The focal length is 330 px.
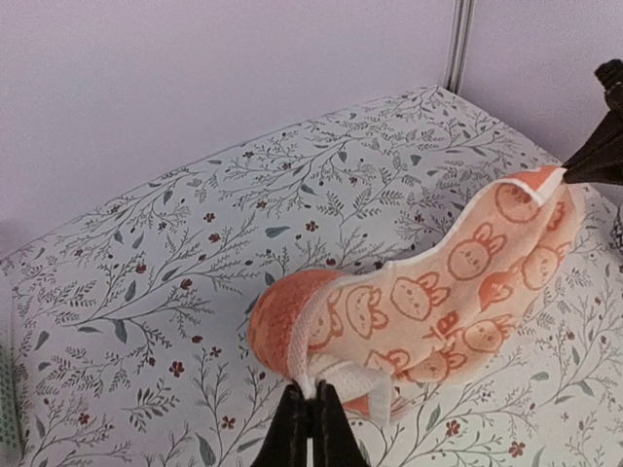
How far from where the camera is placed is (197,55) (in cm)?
41.6

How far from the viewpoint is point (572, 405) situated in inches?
9.45

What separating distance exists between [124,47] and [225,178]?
250 millimetres

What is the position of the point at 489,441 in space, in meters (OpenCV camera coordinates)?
(0.169, 0.199, 0.236)

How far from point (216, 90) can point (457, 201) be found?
397 millimetres

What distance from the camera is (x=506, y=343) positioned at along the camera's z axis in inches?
11.78

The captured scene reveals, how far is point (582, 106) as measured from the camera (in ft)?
1.498

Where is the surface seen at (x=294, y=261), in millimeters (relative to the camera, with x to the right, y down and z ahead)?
(-17, 38, 389)

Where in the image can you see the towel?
(428,311)

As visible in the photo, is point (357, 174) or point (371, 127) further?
point (371, 127)

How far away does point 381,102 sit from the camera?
0.640m

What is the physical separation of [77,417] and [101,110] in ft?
1.301

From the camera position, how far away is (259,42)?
45.1 centimetres

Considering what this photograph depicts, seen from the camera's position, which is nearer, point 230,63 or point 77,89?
point 77,89

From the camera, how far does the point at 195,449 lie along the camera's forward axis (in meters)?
0.248

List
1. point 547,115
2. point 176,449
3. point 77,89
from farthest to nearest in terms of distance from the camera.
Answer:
point 547,115
point 77,89
point 176,449

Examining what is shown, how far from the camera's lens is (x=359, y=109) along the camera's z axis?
2.043ft

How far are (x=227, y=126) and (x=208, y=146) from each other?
0.045 metres
